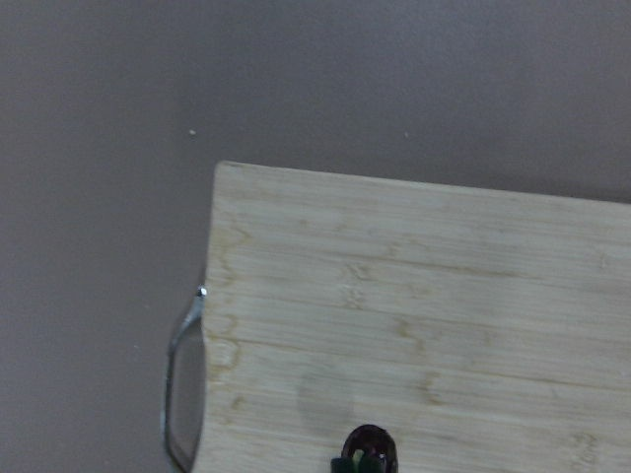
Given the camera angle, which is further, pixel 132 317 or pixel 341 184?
pixel 132 317

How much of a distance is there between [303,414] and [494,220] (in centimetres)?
13.6

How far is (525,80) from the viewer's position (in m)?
0.233

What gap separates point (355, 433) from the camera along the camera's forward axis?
193mm

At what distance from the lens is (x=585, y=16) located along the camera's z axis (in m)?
0.230

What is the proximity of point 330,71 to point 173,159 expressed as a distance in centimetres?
9.6

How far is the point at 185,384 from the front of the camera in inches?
9.70

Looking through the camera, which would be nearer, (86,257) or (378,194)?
(378,194)

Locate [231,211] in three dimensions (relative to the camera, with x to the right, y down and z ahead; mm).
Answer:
(-43, -12, 229)

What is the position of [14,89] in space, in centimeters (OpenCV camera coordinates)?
(-16.5, -8.0, 24.8)

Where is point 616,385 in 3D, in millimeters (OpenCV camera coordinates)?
(147, 74, 223)

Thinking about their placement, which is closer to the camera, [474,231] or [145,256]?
[474,231]

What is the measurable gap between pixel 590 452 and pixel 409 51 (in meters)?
0.221

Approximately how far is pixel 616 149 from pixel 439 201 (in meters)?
0.096

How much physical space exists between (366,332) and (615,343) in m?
0.122

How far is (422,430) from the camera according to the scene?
228 millimetres

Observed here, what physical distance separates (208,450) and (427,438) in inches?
4.38

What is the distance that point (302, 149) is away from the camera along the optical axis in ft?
0.788

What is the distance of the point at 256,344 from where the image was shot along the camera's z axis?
230 mm

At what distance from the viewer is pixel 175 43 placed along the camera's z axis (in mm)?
243

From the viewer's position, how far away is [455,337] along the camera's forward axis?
0.226 metres
